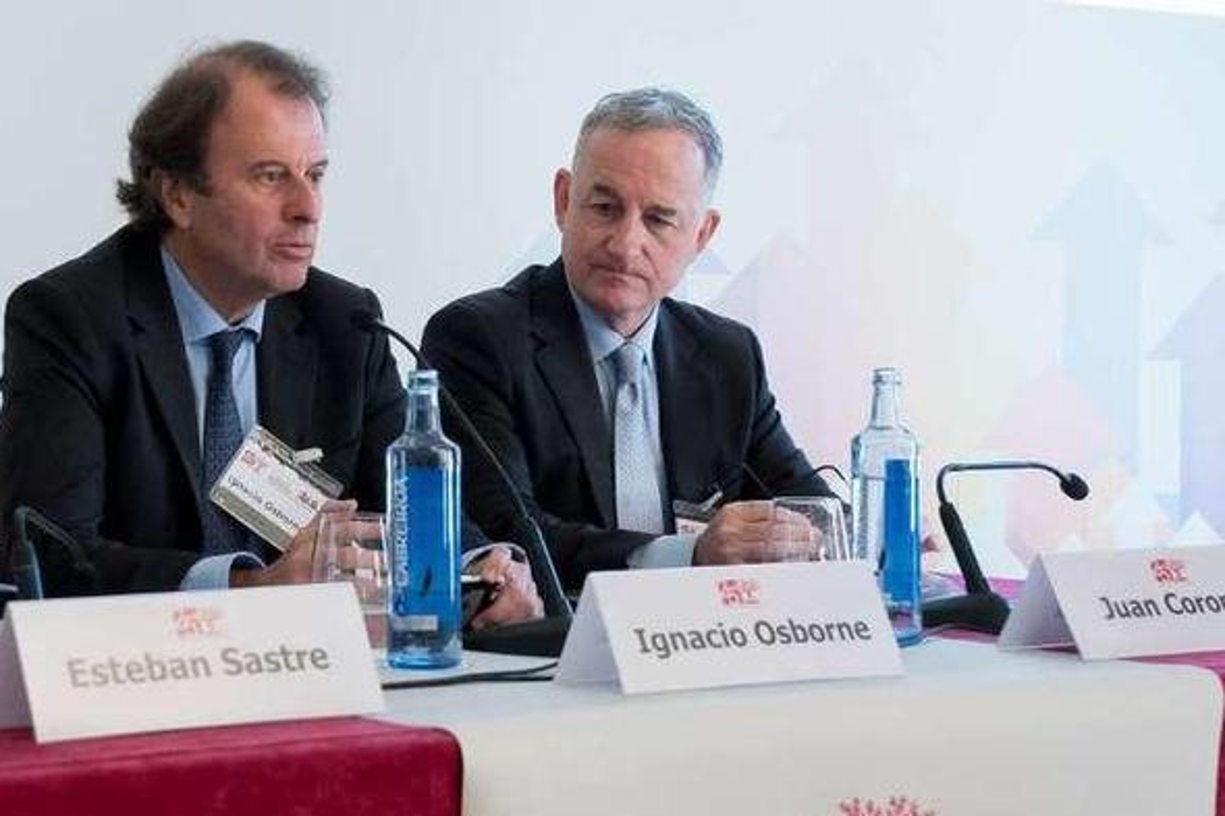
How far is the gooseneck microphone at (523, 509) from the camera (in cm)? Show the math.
Edges: (379, 316), (568, 618)
Actual size parallel to the image plane ≈ 28.5 cm
Size in pixels = √((568 - 379)² + (618 - 316)²) = 356 px
Focal length ≈ 4590 px
Depth = focal length × actual size / size in pixels = 4590 × 28.5 / 356 = 367.5 cm
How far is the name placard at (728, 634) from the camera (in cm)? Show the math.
Edges: (564, 643), (891, 626)
Actual size parallel to the image plane ≈ 23.5 cm
Size in pixels = √((891 - 564)² + (643 - 626)²) = 327 px
Depth = focal length × actual size / size in pixels = 4590 × 23.5 / 327 = 329.9 cm
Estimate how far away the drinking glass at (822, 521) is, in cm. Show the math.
Edges: (774, 505), (844, 505)
Actual size parallel to the image plane ≈ 5.7 cm
Size in pixels = 844 - 774 = 70 px
Depth = focal length × actual size / size in pixels = 4590 × 5.7 / 70 = 373.8 cm
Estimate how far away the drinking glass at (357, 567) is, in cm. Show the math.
Edges: (371, 514), (379, 654)
Actual size parallel to the image plane ≈ 10.7 cm
Size in pixels = √((379 - 371)² + (654 - 514)²) = 140 px
Depth = focal length × actual size / size in pixels = 4590 × 10.7 / 140 = 350.8 cm
